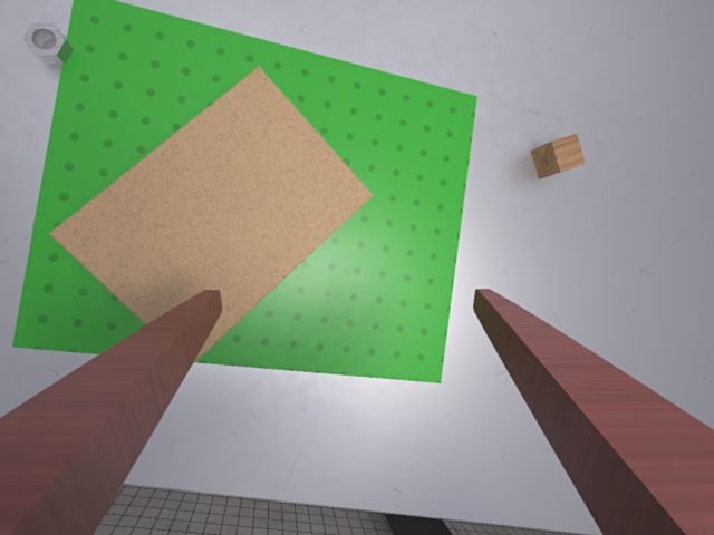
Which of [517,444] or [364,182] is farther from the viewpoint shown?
[517,444]

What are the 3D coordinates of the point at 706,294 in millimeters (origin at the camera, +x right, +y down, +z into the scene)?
(321, 25, 344)

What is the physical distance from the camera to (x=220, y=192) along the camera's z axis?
0.701 ft

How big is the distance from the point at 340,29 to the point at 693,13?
0.34 m

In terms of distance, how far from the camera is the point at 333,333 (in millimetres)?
270

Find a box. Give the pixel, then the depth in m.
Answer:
[216, 208], 0.213 m

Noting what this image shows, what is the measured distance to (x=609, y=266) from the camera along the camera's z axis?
32.2 centimetres

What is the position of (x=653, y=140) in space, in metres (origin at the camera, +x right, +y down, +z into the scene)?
(0.264, -0.113, 0.333)

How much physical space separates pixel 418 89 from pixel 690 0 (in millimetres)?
287

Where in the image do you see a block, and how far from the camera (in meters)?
(558, 156), 0.284 meters

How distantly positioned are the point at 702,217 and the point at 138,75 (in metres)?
0.48

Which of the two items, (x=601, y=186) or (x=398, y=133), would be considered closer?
(x=398, y=133)

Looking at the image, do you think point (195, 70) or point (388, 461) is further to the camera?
point (388, 461)

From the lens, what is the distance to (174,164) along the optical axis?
8.21 inches

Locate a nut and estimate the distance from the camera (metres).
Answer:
(42, 35), 0.229 metres

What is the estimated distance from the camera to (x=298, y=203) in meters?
0.22

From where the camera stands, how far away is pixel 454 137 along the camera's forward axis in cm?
29.2

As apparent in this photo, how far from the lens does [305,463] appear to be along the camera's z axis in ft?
0.87

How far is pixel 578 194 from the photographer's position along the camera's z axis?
1.037ft

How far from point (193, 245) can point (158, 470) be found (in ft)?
0.51
